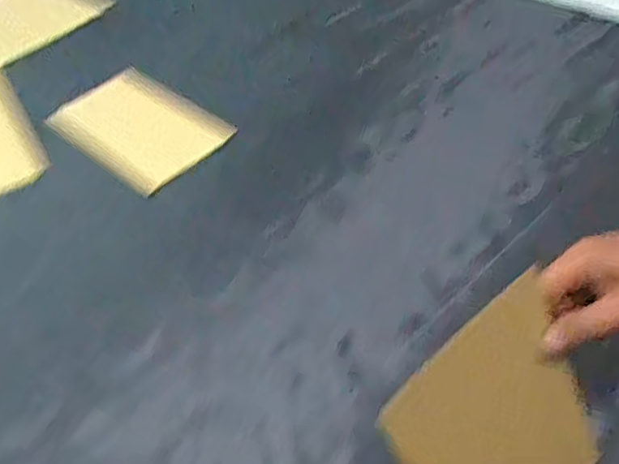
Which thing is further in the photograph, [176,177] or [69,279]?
[176,177]

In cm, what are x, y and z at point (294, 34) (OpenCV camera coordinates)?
(-3.0, -38.1, 113.8)

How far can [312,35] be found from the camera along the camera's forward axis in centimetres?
110.1

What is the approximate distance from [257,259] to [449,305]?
0.212 metres

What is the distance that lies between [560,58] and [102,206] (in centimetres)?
72.9

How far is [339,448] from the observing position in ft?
1.690

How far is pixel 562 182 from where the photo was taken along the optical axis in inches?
29.76

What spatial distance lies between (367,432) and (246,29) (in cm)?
94.9

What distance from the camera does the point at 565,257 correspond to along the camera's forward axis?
15.77 inches

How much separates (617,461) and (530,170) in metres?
0.378

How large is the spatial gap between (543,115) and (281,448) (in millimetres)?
616

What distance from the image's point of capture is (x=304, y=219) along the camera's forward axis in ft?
2.306

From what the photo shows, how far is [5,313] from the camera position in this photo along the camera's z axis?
654 mm

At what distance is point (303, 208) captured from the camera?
0.710 meters

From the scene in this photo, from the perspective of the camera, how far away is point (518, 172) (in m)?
0.755

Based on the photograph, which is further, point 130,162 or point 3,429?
point 130,162

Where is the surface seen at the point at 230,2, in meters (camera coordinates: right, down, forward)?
(-0.168, -0.492, 1.260)

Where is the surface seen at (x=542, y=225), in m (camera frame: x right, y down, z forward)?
(0.279, -0.007, 0.706)

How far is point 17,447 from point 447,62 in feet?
2.403

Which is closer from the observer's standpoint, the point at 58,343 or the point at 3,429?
the point at 3,429

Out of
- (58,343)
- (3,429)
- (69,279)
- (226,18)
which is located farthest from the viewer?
(226,18)

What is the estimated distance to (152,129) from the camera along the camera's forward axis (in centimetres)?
81.8

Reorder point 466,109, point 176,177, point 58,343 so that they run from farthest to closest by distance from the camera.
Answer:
point 466,109 > point 176,177 > point 58,343
